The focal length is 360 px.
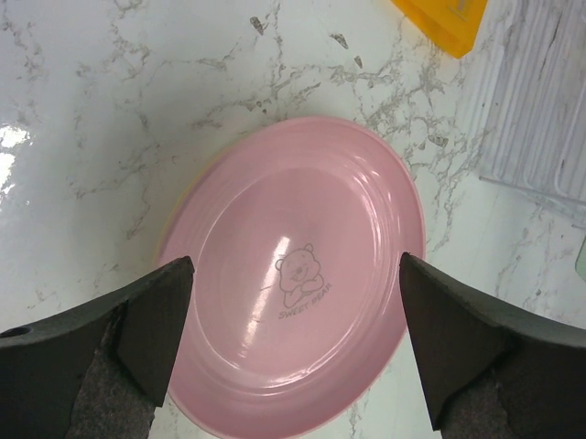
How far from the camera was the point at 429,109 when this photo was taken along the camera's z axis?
29.9 cm

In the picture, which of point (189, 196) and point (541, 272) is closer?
point (189, 196)

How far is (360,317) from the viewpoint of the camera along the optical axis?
277 millimetres

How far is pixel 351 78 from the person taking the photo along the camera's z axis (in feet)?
0.83

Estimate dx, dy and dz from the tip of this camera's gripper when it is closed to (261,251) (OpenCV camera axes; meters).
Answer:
(-0.021, 0.001, 0.074)

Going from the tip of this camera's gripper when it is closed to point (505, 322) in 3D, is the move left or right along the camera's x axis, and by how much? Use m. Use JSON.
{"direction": "right", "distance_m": 0.048}

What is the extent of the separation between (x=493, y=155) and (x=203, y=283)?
1.019 feet

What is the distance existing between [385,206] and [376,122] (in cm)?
6.5

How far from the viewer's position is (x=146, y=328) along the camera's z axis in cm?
10.6

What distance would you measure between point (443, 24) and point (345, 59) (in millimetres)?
86

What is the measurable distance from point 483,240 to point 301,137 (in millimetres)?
255

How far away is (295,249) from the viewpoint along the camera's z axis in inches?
9.32

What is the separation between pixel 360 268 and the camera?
0.27 m

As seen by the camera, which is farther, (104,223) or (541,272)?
(541,272)

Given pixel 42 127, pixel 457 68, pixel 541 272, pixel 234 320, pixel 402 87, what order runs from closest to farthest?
1. pixel 42 127
2. pixel 234 320
3. pixel 402 87
4. pixel 457 68
5. pixel 541 272

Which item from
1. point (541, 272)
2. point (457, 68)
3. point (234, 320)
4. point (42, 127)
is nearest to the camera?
point (42, 127)

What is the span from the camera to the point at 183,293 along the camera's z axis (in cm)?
13.9

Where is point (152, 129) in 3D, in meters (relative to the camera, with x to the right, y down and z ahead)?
(-0.078, -0.049, 0.190)

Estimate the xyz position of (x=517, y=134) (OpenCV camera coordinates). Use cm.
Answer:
(23.2, -9.1, 37.6)

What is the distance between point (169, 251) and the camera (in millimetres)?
188

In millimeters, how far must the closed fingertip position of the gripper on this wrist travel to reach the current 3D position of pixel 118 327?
74

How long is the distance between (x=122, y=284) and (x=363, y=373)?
177 mm

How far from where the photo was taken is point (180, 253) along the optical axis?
0.19 metres

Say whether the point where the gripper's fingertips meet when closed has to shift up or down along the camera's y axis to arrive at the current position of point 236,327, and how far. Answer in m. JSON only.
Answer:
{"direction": "down", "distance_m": 0.049}

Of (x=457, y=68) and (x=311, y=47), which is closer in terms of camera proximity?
(x=311, y=47)

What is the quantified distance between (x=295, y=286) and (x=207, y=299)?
61 millimetres

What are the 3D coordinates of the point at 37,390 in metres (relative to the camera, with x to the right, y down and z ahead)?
(-0.046, 0.030, 0.062)
